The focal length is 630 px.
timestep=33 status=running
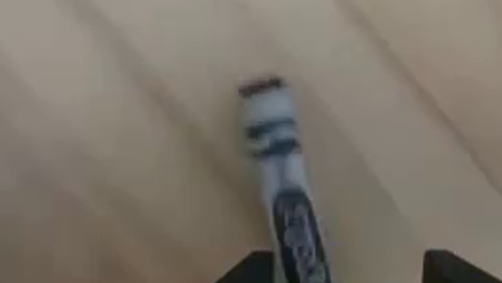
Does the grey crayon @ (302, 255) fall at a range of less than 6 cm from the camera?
No.
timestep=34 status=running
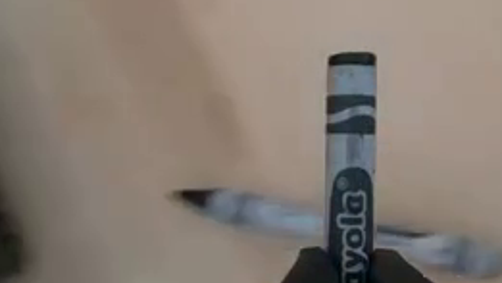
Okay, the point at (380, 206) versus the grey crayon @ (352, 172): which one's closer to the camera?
grey crayon @ (352, 172)
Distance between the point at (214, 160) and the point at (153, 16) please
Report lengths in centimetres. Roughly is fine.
5
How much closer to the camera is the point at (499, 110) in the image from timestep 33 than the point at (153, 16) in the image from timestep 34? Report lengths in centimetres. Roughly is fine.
7
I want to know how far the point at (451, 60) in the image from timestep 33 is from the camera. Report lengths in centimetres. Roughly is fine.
12
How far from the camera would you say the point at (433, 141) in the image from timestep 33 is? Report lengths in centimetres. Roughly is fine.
12
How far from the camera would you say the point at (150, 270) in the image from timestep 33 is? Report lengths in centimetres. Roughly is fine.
12
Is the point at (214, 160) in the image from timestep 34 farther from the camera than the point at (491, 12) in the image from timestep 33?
Yes.
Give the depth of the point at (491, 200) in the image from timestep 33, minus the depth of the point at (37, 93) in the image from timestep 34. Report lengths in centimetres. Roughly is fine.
-8
